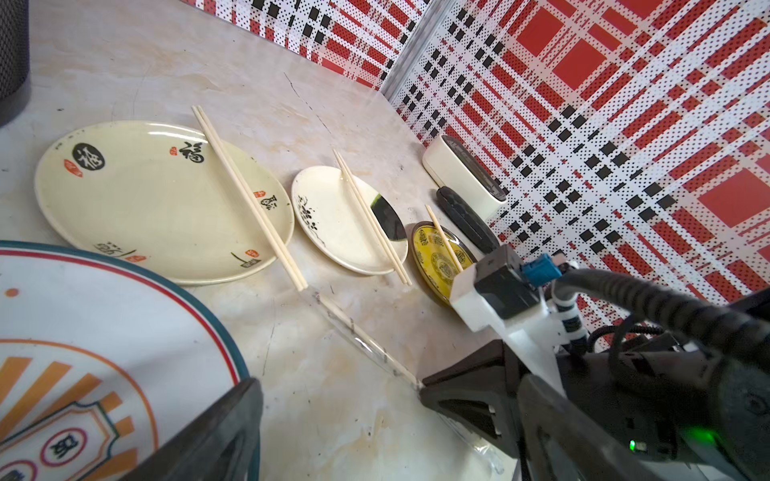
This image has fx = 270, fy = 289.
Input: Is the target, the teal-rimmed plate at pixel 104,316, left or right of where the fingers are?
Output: left
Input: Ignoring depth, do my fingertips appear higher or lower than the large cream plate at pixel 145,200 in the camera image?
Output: lower
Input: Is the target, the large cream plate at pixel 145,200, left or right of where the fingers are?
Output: left
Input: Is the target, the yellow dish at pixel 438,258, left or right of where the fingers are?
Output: right
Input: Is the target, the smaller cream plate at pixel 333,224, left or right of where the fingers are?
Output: left
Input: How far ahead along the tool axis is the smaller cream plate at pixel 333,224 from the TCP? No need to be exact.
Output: approx. 21 cm
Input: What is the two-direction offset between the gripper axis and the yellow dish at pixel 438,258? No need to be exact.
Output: 7 cm right / 12 cm down
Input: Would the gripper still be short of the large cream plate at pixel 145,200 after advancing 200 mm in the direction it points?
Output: no
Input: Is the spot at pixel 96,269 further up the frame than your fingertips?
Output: yes
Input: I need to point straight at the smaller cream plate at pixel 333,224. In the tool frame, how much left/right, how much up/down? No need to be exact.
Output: 6 cm left / 4 cm down
